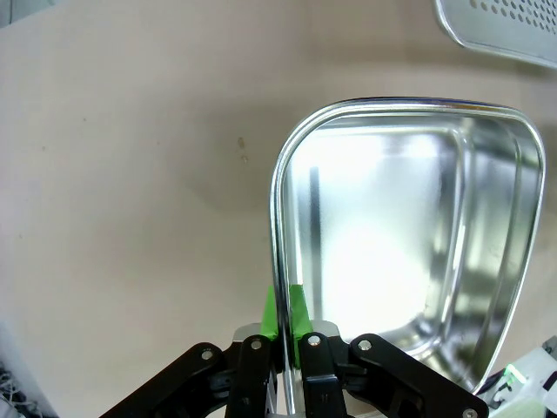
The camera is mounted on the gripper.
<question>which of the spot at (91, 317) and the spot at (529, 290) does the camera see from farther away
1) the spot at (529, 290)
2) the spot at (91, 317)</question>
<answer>1</answer>
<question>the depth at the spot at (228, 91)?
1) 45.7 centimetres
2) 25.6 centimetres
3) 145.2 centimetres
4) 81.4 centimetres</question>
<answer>2</answer>
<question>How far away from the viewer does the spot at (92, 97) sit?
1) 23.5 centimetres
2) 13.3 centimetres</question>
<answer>1</answer>
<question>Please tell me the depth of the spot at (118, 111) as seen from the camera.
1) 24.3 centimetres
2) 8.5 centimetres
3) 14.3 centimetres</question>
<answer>1</answer>
